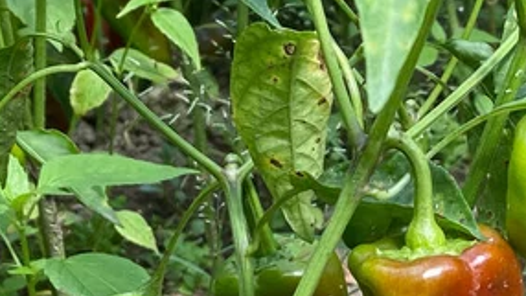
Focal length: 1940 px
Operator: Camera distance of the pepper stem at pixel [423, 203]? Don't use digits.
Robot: Sixty centimetres.
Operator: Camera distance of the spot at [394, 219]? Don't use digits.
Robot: Sixty-four centimetres.
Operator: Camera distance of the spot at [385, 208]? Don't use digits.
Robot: Sixty-four centimetres.
